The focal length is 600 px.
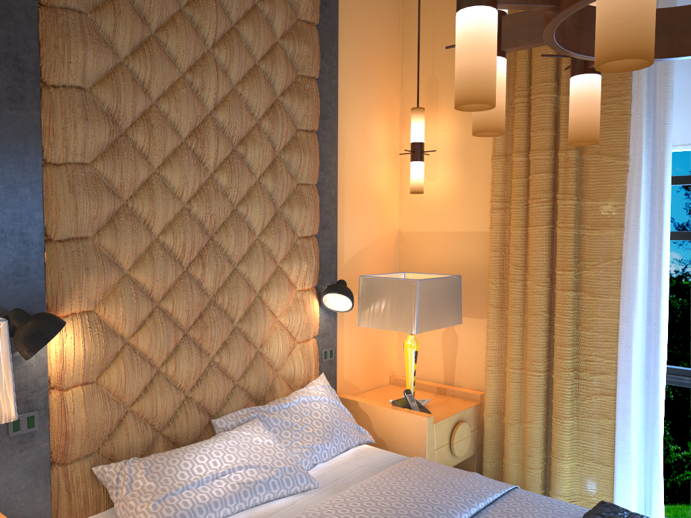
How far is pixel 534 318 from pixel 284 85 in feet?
6.06

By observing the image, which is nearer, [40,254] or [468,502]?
[40,254]

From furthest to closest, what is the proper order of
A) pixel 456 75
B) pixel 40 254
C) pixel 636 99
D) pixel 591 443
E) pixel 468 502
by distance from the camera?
pixel 591 443 > pixel 636 99 > pixel 468 502 > pixel 40 254 > pixel 456 75

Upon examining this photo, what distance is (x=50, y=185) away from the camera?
2269mm

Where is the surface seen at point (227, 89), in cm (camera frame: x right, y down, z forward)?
(-57, -87, 286)

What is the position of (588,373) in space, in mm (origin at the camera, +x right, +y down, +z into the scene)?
(1298, 545, 3202)

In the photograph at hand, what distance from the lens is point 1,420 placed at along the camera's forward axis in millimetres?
1696

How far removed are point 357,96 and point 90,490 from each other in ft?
8.60

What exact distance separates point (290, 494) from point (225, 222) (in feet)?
4.25

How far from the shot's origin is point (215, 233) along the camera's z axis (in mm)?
2871

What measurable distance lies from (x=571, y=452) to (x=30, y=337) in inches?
107

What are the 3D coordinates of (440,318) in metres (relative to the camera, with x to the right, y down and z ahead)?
(0.55, 0.27, 3.42)

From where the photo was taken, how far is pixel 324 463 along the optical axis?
2.98 meters

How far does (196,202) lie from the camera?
276cm

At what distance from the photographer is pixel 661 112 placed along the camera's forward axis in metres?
2.96

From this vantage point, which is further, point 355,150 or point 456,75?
point 355,150

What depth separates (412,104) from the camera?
402 cm

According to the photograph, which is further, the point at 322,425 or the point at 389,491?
the point at 322,425

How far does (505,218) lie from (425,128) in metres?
0.90

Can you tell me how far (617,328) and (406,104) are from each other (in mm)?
1977

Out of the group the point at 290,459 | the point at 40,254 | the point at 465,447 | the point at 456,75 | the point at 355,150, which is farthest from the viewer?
the point at 355,150

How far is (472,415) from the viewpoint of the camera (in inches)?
142

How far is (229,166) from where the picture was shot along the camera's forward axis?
9.47ft
